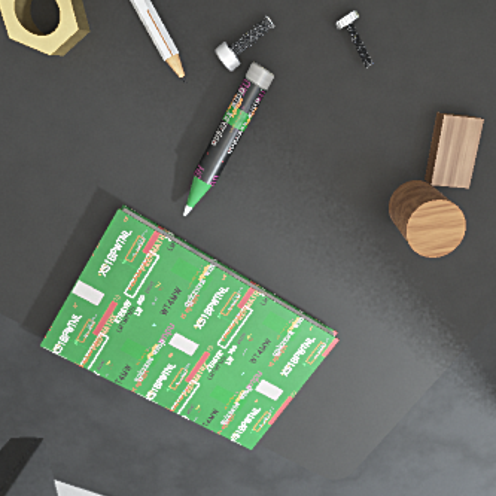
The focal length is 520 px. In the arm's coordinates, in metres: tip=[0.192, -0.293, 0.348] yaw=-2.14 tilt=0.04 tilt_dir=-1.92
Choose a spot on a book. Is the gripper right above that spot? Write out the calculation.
Book: at (186, 331)
Where the gripper would land: (285, 184)
Gap right in the picture ≈ -0.074 m
Gap up in the picture ≈ -0.104 m
Picture right, in the arm's axes = (cos(yaw), sin(yaw)) = (cos(-2.14), sin(-2.14)) = (-0.539, -0.842)
Picture up, in the arm's axes = (-sin(yaw), cos(yaw)) = (0.842, -0.539)
Move = gap right × picture right + gap up × picture up = -0.074 × (-0.539, -0.842) + (-0.104) × (0.842, -0.539) = (-0.048, 0.118) m
Goal = tip + move = (0.192, -0.293) + (-0.048, 0.118) = (0.144, -0.175) m
Distance to move = √((-0.048)² + 0.118²) = 0.127 m
Lined up (within 0.02 m)? 0.127 ≥ 0.02, so no
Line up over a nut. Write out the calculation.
Nut: at (32, 35)
Where the gripper would land: (285, 184)
Gap right in the picture ≈ -0.141 m
Gap up in the picture ≈ 0.089 m
Picture right, in the arm's axes = (cos(yaw), sin(yaw)) = (cos(-2.14), sin(-2.14)) = (-0.539, -0.842)
Picture up, in the arm's axes = (-sin(yaw), cos(yaw)) = (0.842, -0.539)
Move = gap right × picture right + gap up × picture up = -0.141 × (-0.539, -0.842) + 0.089 × (0.842, -0.539) = (0.151, 0.071) m
Goal = tip + move = (0.192, -0.293) + (0.151, 0.071) = (0.343, -0.222) m
Distance to move = √(0.151² + 0.071²) = 0.167 m
Lined up to begin with (within 0.02 m)? 0.167 ≥ 0.02, so no
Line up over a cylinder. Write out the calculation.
Cylinder: at (426, 219)
Where the gripper would land: (285, 184)
Gap right in the picture ≈ 0.083 m
Gap up in the picture ≈ -0.010 m
Picture right, in the arm's axes = (cos(yaw), sin(yaw)) = (cos(-2.14), sin(-2.14)) = (-0.539, -0.842)
Picture up, in the arm's axes = (-sin(yaw), cos(yaw)) = (0.842, -0.539)
Move = gap right × picture right + gap up × picture up = 0.083 × (-0.539, -0.842) + (-0.010) × (0.842, -0.539) = (-0.053, -0.064) m
Goal = tip + move = (0.192, -0.293) + (-0.053, -0.064) = (0.139, -0.357) m
Distance to move = √((-0.053)² + (-0.064)²) = 0.083 m
Lined up to begin with (within 0.02 m)? 0.083 ≥ 0.02, so no
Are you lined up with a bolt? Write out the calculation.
Bolt: at (242, 45)
Where the gripper would land: (285, 184)
Gap right in the picture ≈ -0.025 m
Gap up in the picture ≈ 0.085 m
Picture right, in the arm's axes = (cos(yaw), sin(yaw)) = (cos(-2.14), sin(-2.14)) = (-0.539, -0.842)
Picture up, in the arm's axes = (-sin(yaw), cos(yaw)) = (0.842, -0.539)
Move = gap right × picture right + gap up × picture up = -0.025 × (-0.539, -0.842) + 0.085 × (0.842, -0.539) = (0.085, -0.025) m
Goal = tip + move = (0.192, -0.293) + (0.085, -0.025) = (0.277, -0.318) m
Distance to move = √(0.085² + (-0.025)²) = 0.089 m
Lined up (within 0.02 m)? 0.089 ≥ 0.02, so no
